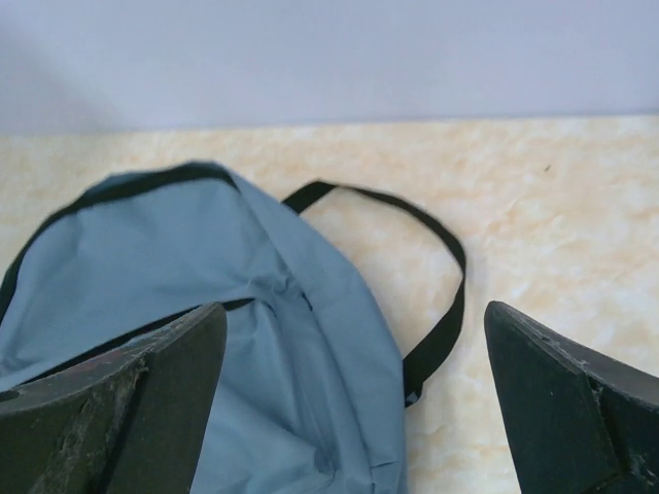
<question>In the actual world, the surface at (46, 434) is how far from the surface at (353, 90)?
A. 38.3 cm B. 57.3 cm</question>
<answer>B. 57.3 cm</answer>
<question>Which is nearer in depth, the surface at (474, 102) or the surface at (46, 434)?
A. the surface at (474, 102) B. the surface at (46, 434)</question>
<answer>B. the surface at (46, 434)</answer>
<question>What's the camera depth reading for the surface at (199, 425)?
A. 22.4 cm B. 12.6 cm C. 7.0 cm</question>
<answer>B. 12.6 cm</answer>
